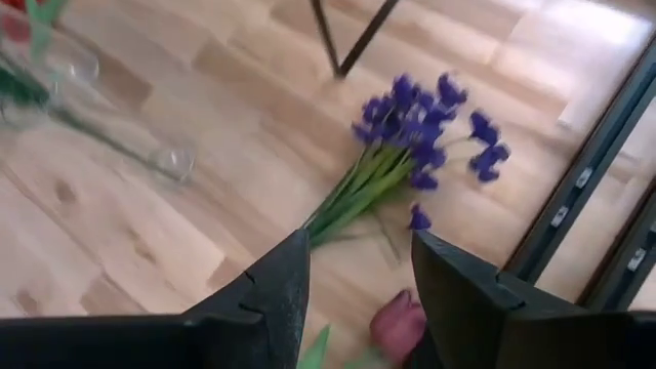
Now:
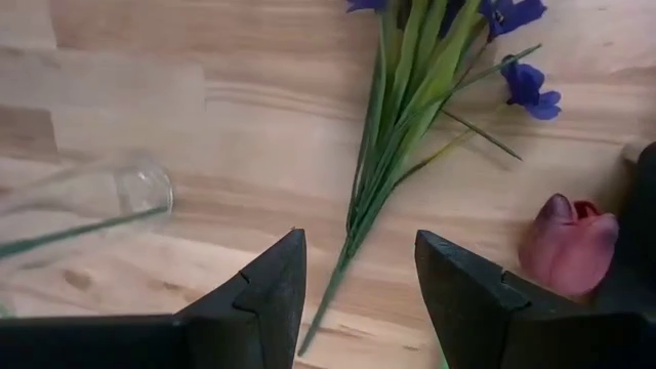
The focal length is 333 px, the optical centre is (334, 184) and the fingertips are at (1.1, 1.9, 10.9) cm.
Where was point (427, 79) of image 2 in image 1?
[370, 185]
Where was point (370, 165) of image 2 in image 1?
[320, 217]
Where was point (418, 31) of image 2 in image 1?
[379, 164]
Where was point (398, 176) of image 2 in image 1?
[331, 235]
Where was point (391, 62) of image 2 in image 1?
[358, 169]
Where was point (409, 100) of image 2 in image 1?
[357, 192]
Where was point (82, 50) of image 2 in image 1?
[202, 74]
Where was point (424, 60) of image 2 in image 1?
[375, 178]
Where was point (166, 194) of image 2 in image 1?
[184, 170]
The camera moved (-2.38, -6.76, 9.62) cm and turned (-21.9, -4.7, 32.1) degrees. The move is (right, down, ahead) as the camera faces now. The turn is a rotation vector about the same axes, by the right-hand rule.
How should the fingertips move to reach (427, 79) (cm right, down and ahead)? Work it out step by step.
In image 1: (370, 185)
Lens distortion: small
Corrected for the turn = (370, 185) rotated by (21.9, 4.7, -32.1) degrees = (358, 27)
Disparity in x = 358 - 427 = -69 px
Pixels from centre = 358 - 334 = 24 px
Depth = (focal length * move right - pixels from centre * move ahead) / disparity = (333 * (-2.38) - 24 * 9.62) / (-69) = (-792.54 - 230.88) / (-69) = -1023.42 / (-69) = 14.8 cm
Right of the camera = (x - centre x) * depth / focal length = (427 - 334) * 14.8 / 333 = 4.1 cm
Down from the camera = (y - centre y) * depth / focal length = (79 - 184) * 14.8 / 333 = -4.7 cm
From the fingertips = (right, down, depth) - fingertips = (4.1, -4.7, 14.8) - (1.1, 1.9, 10.9) = (3.0, -6.6, 3.9) cm
Between the fingers? no
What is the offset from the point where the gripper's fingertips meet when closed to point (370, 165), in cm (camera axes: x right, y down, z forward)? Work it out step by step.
In image 1: (320, 217)
Lens distortion: small
Corrected for the turn = (320, 217) rotated by (21.9, 4.7, -32.1) degrees = (331, 89)
Disparity in y = 89 - 165 = -76 px
Pixels from centre = 89 - 184 = -95 px
Depth = (focal length * move down - pixels from centre * move ahead) / disparity = (333 * (-6.76) - (-95) * 9.62) / (-76) = (-2251.08 - (-913.9)) / (-76) = -1337.18 / (-76) = 17.6 cm
Right of the camera = (x - centre x) * depth / focal length = (370 - 334) * 17.6 / 333 = 1.9 cm
Down from the camera = (y - centre y) * depth / focal length = (165 - 184) * 17.6 / 333 = -1.0 cm
From the fingertips = (right, down, depth) - fingertips = (1.9, -1.0, 17.6) - (1.1, 1.9, 10.9) = (0.8, -2.9, 6.7) cm
Between the fingers? no
